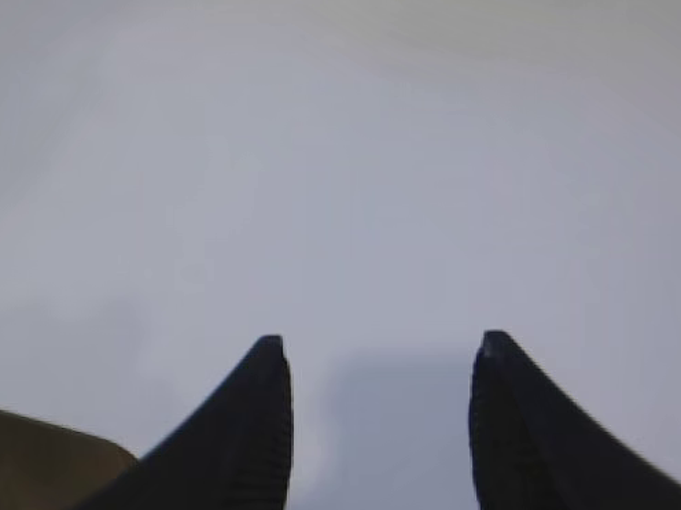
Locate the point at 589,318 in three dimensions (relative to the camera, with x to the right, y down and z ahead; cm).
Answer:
(12.5, 3.2, 33.4)

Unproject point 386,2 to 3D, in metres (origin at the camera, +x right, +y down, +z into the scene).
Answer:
(0.030, -0.169, 0.439)

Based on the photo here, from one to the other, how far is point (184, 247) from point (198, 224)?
0.049ft

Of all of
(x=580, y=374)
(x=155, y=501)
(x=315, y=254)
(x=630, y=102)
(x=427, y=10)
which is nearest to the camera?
(x=155, y=501)

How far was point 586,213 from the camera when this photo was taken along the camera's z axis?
0.36m

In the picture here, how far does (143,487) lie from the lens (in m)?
0.08

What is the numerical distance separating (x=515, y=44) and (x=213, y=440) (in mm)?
389

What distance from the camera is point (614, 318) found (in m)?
0.33

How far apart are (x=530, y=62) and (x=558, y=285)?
0.15 metres

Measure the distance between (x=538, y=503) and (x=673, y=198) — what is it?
329mm

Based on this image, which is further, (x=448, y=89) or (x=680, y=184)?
(x=448, y=89)

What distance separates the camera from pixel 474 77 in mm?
407

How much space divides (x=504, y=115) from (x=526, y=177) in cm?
4.5

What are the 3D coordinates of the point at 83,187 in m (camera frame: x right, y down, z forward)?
(-0.141, -0.038, 0.381)

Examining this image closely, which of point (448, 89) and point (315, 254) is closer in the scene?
point (315, 254)

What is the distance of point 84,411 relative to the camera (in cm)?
32.6

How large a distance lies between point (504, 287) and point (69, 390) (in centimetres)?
21.6

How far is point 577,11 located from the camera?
0.43 metres

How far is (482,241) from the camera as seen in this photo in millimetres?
356

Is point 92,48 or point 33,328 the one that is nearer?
point 33,328

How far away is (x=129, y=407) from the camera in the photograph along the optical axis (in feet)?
1.07

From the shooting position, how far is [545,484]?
7.7 cm

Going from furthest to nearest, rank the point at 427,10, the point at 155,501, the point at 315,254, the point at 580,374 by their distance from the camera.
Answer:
the point at 427,10 → the point at 315,254 → the point at 580,374 → the point at 155,501
